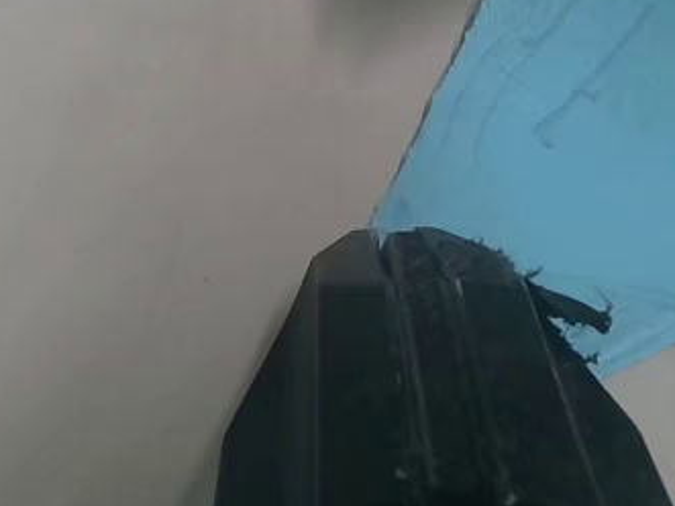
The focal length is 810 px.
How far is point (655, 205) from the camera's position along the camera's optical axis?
103mm

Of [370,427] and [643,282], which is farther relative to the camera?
[643,282]

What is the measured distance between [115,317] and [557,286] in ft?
0.170

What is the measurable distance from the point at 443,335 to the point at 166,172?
51mm

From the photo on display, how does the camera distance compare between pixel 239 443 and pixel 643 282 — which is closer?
pixel 239 443

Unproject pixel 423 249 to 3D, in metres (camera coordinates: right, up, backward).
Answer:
(0.008, 0.000, -0.078)

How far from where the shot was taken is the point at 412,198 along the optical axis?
101 millimetres

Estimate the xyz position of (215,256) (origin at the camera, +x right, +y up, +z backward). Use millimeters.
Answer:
(-15, 0, -99)

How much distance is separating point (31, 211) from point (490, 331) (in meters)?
0.061

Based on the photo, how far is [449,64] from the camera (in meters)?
0.115

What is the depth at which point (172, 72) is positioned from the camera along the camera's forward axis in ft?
0.366

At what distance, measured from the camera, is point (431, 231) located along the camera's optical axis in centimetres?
8.3

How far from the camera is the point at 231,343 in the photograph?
0.306 ft

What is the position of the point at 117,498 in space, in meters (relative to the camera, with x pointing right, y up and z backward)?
(-0.023, -0.025, -0.085)

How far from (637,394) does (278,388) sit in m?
0.046

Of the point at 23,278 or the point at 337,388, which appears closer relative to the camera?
the point at 337,388

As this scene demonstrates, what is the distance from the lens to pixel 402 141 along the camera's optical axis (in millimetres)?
109

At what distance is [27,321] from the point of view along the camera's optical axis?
93 mm

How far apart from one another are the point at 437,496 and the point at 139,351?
0.150 feet

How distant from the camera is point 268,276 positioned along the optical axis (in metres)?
0.098
